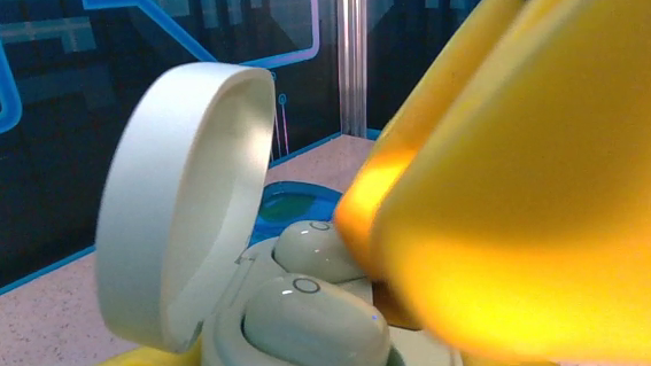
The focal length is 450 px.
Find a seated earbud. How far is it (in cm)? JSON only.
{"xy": [301, 319], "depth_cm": 5.9}
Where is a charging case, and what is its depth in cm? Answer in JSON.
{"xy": [179, 272], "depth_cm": 6.2}
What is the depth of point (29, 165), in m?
0.46
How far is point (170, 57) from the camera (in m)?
0.56
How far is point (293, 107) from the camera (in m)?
0.76
